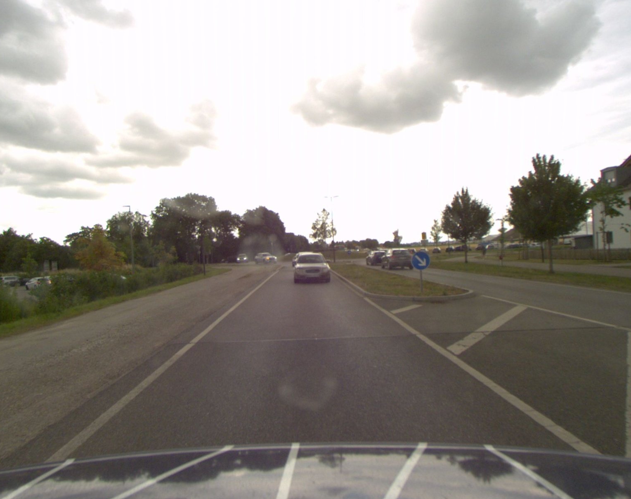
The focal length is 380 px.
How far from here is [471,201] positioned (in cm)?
3375

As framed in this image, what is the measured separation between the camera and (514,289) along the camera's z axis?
14.1m

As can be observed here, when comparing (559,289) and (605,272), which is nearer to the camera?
(559,289)

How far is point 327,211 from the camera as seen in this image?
6937 cm

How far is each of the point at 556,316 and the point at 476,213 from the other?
25.8 metres

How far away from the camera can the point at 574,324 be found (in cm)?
785

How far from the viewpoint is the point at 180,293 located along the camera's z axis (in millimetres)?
17880

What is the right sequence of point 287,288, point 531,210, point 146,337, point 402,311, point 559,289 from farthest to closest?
point 531,210 > point 287,288 > point 559,289 > point 402,311 > point 146,337

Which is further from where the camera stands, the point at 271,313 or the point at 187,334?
the point at 271,313

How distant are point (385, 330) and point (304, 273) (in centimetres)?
1024

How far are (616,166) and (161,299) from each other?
1588 inches

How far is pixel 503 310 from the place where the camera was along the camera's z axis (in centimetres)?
977

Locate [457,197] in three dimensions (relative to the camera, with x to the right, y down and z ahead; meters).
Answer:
(12.41, -4.54, 34.09)

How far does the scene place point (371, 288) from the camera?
576 inches

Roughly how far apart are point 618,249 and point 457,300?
2788 cm

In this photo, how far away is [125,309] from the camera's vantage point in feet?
43.3

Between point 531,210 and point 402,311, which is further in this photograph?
point 531,210

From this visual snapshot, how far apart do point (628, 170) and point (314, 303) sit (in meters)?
38.0

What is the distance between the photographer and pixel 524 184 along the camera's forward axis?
893 inches

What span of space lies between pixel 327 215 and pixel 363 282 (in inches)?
2050

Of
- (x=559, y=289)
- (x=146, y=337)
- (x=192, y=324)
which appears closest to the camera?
(x=146, y=337)

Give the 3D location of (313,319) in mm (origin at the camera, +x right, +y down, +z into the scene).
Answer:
(-90, 1686, 8941)

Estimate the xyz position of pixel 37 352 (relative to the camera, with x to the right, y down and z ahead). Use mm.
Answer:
(-5688, 2111, 7333)
